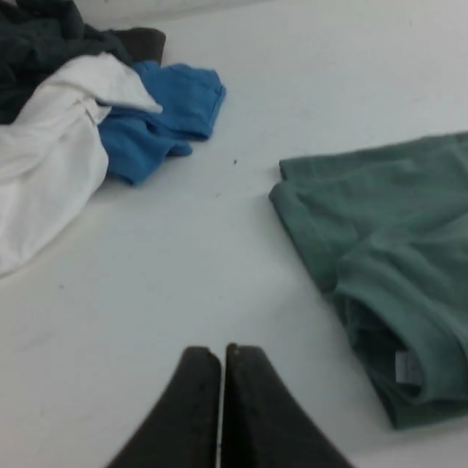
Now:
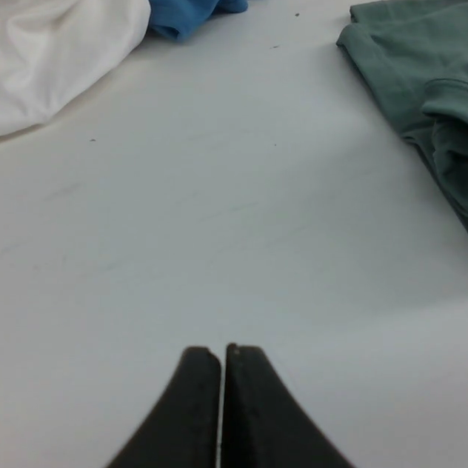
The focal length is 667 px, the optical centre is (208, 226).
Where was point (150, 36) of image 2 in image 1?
[108, 180]
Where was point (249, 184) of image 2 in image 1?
[199, 338]
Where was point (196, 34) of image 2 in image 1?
[148, 179]
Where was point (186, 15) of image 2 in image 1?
[139, 167]
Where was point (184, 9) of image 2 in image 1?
[138, 161]
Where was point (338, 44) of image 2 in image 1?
[270, 198]
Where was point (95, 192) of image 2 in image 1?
[66, 344]
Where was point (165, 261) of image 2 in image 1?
[130, 416]
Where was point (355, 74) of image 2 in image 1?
[285, 228]
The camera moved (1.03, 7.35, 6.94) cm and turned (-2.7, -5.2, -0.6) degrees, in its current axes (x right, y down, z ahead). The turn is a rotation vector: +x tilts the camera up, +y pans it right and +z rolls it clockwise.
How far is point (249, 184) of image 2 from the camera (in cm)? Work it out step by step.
In image 1: (199, 338)
Lens distortion: small
Without the rotation = (199, 338) rotated by (2.7, 5.2, 0.6) degrees = (258, 306)
Shift in y = 306 - 184 = 122 px
Pixels from centre = 306 - 226 = 80 px
Depth = (focal length · move down - pixels from centre · move ahead) / shift = (667 · 7.35 - 80 · 6.94) / 122 = (4902.45 - 555.2) / 122 = 4347.25 / 122 = 35.6 cm
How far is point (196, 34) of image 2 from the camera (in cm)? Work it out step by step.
In image 1: (148, 179)
Lens distortion: small
Without the rotation = (148, 179) rotated by (2.7, 5.2, 0.6) degrees = (209, 147)
Shift in y = 147 - 34 = 113 px
Pixels from centre = 147 - 226 = -79 px
Depth = (focal length · move down - pixels from centre · move ahead) / shift = (667 · 7.35 - (-79) · 6.94) / 113 = (4902.45 - (-548.26)) / 113 = 5450.71 / 113 = 48.2 cm
